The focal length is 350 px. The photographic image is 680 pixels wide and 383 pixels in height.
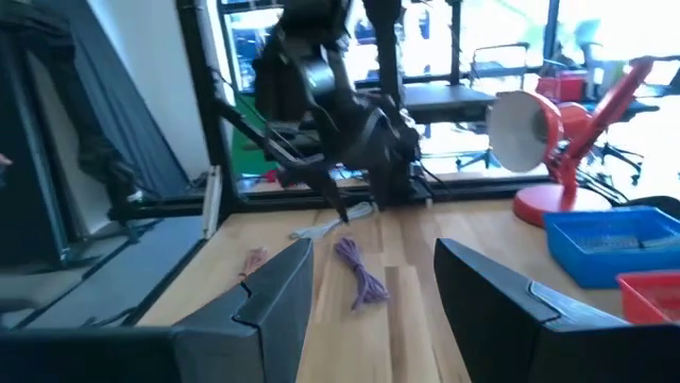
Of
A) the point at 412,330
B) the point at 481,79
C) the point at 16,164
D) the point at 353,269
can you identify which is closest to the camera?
the point at 412,330

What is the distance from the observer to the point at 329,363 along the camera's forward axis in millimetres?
352

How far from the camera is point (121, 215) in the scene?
0.76m

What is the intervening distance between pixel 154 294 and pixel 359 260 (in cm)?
30.0

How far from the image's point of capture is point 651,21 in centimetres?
295.9

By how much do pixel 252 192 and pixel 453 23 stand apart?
3.637 ft

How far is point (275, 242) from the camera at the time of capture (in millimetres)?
604

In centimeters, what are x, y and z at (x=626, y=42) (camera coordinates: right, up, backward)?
(252.6, 135.2, -308.1)

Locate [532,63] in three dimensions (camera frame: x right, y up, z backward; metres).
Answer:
(1.707, 1.178, -3.137)

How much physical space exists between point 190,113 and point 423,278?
3402 millimetres

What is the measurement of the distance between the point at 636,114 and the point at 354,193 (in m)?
3.28

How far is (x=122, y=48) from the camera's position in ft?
10.06

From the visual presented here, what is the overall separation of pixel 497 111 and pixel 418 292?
0.32 metres

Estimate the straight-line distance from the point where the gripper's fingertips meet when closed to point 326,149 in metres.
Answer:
0.30

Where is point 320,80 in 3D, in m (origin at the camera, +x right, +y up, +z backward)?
(-0.027, 0.114, -0.352)

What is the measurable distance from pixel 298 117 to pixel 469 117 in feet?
2.70

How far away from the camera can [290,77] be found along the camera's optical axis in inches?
12.53

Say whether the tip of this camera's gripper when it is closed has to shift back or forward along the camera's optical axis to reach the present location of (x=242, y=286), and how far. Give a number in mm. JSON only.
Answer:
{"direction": "back", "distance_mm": 37}

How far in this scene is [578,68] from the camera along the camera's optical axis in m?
2.15

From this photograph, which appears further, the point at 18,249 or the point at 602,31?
the point at 602,31

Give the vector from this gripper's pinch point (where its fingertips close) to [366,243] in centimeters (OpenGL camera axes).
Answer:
(2.1, -6.7, -46.8)

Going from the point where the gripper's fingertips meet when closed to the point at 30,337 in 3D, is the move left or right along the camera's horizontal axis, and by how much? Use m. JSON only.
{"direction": "left", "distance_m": 0.043}

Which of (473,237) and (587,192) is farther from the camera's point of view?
(587,192)

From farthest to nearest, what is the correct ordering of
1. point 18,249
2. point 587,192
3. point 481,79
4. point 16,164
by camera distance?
point 481,79
point 18,249
point 16,164
point 587,192

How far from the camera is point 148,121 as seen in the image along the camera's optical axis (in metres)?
3.07

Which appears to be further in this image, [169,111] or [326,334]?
[169,111]

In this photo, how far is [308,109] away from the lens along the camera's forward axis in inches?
12.93
